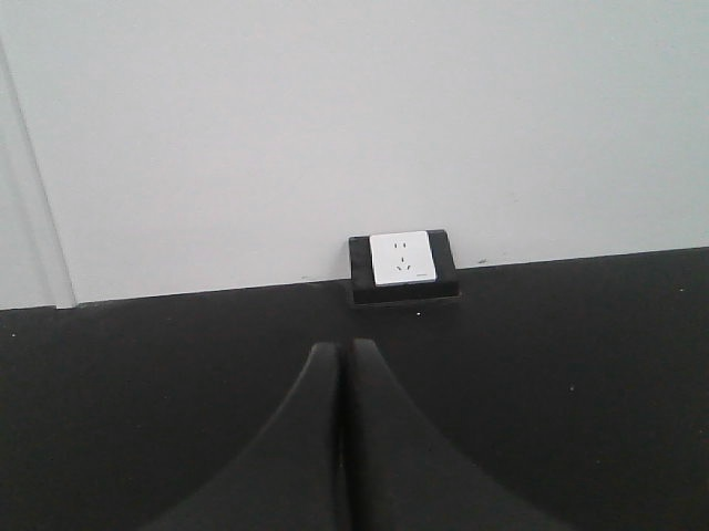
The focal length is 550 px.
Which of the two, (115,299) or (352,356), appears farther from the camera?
(115,299)

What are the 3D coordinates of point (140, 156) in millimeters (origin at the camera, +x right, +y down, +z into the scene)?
(-275, -116, 751)

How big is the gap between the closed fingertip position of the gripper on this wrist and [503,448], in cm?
41.7

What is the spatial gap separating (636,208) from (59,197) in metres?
0.83

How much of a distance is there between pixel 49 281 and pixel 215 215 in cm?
25.6

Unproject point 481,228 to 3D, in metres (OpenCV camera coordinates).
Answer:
(0.211, -0.019, 0.823)

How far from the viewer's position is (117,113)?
72.6cm

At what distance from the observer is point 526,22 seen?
2.335 feet

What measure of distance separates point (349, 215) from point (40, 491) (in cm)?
50.0

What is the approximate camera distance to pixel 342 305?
75.9cm

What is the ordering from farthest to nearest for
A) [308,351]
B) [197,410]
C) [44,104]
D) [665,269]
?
1. [665,269]
2. [44,104]
3. [308,351]
4. [197,410]

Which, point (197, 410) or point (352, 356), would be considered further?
point (197, 410)

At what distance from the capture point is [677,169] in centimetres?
79.7

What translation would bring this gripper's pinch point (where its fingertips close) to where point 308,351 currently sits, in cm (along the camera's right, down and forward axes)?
(-4.0, 10.2, 53.6)

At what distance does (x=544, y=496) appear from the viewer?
43.2 centimetres

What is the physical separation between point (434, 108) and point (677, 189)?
0.39m

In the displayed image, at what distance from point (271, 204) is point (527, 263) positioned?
1.308ft

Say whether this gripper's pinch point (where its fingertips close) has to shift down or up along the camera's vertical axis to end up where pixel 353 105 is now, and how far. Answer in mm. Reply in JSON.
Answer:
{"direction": "up", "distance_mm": 215}

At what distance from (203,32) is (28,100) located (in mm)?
244

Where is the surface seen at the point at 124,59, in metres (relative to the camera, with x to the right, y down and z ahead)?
(-0.276, -0.233, 0.701)

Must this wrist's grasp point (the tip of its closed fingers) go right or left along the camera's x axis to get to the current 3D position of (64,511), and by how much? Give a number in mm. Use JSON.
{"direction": "left", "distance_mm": 227}

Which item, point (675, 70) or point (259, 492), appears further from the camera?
point (675, 70)

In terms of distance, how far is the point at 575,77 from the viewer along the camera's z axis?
74.1 cm

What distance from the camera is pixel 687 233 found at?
83.6cm

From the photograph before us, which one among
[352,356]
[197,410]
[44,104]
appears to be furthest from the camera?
[44,104]

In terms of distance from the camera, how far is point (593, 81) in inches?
29.29

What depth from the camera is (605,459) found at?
46.1cm
